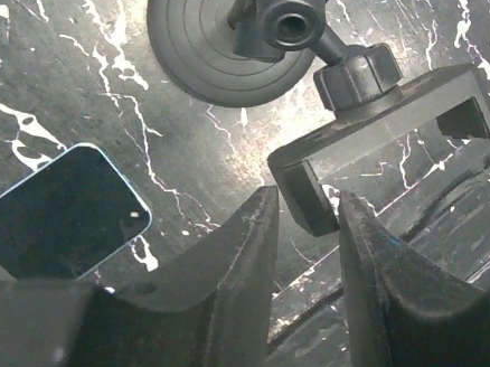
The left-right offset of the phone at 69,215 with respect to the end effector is 15.3 cm to the left.
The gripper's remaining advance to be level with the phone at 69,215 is 7.8 cm.
